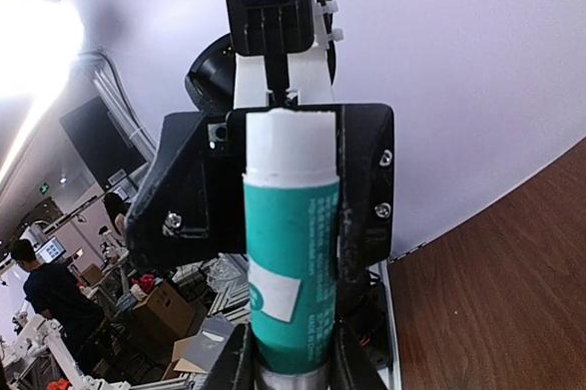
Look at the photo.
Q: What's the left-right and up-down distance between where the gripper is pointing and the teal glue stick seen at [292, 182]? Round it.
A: left by 0 inches and up by 2 inches
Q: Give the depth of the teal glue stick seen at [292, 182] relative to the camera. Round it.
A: 3 inches
